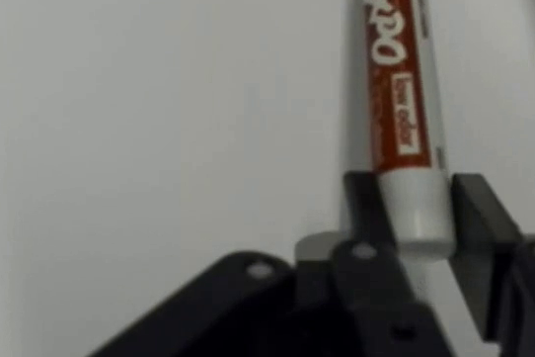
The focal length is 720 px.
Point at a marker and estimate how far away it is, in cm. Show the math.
Position in the image: (409, 146)
Edges: (367, 60), (433, 53)
Apparent size = √((433 - 367)² + (60 - 53)²) = 66 px
Physical size ≈ 1.7 cm
Depth = focal length · physical size / apparent size = 720 · 1.7 / 66 = 18.5 cm
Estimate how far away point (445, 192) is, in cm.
17.0
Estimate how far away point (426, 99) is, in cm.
18.0
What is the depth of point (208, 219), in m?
0.23
